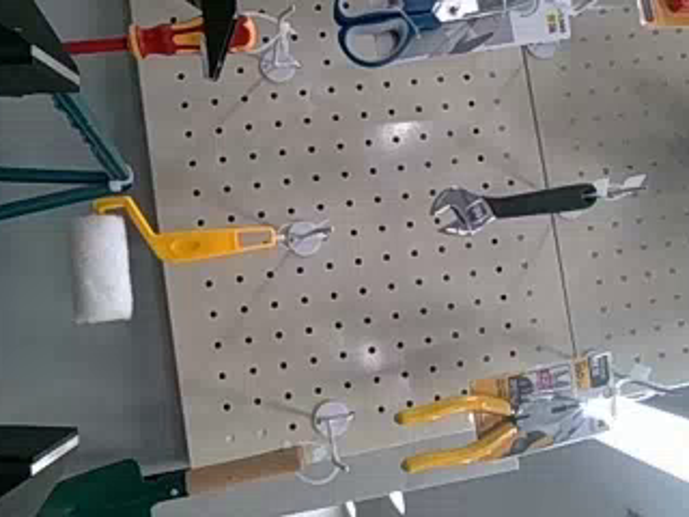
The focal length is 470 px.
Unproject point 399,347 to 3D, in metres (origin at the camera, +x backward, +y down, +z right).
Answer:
(-0.466, 0.088, 0.053)

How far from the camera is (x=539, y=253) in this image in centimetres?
49.9

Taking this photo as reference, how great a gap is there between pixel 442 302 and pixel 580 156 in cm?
22.2

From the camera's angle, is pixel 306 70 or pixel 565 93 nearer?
pixel 306 70

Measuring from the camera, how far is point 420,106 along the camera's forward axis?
1.590 ft

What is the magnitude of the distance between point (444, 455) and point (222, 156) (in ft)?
1.080

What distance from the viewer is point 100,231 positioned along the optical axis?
0.330 metres

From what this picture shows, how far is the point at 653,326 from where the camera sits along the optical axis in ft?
1.708

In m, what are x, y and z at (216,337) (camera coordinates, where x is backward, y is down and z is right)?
(-0.427, 0.074, -0.121)

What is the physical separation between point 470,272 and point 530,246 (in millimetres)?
71

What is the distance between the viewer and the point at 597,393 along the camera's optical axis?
416mm

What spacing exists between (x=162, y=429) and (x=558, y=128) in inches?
20.34

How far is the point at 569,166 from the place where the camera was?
1.686 feet

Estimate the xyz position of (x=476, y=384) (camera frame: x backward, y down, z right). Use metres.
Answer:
(-0.392, 0.104, 0.107)

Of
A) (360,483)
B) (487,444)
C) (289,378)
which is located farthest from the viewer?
(360,483)

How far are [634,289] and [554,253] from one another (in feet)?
0.324

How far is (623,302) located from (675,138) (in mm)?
195

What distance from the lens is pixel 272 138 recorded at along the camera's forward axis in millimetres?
451

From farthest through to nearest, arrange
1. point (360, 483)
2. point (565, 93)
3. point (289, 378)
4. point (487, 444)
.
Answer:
point (565, 93)
point (360, 483)
point (289, 378)
point (487, 444)

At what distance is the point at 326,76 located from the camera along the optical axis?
0.466m

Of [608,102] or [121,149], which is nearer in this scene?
[121,149]

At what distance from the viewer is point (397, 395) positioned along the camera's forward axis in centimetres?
45.8

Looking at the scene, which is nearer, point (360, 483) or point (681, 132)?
point (360, 483)
